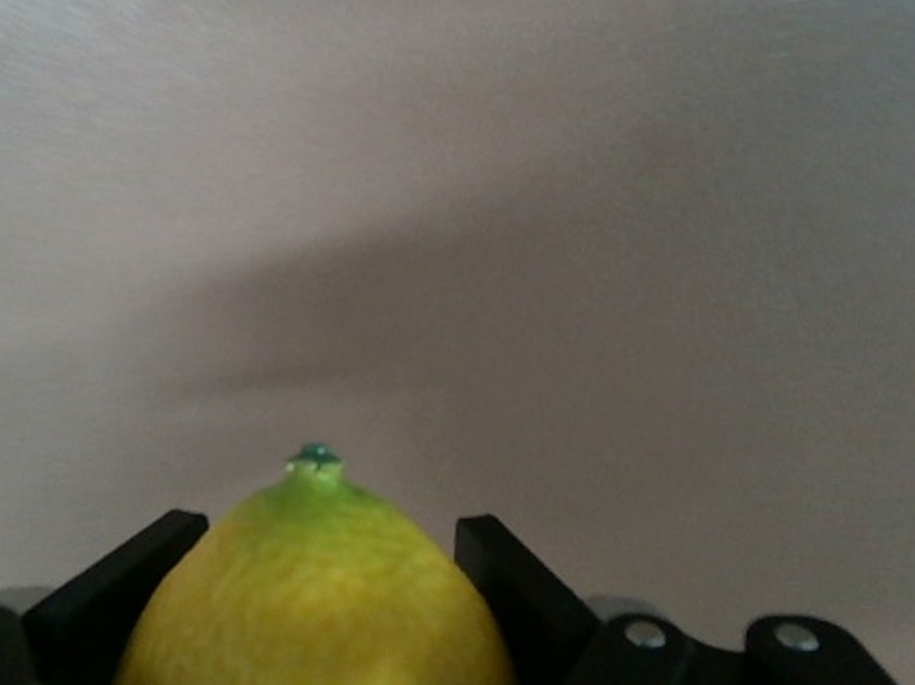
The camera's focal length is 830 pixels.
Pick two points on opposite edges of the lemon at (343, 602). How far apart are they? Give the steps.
Actual size: about 4.7 cm
Edge pixels: (150, 602), (485, 602)
Apparent size = 485 - 150 = 335 px
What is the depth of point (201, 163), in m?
0.190
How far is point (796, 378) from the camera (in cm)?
21.5
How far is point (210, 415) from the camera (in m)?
0.211
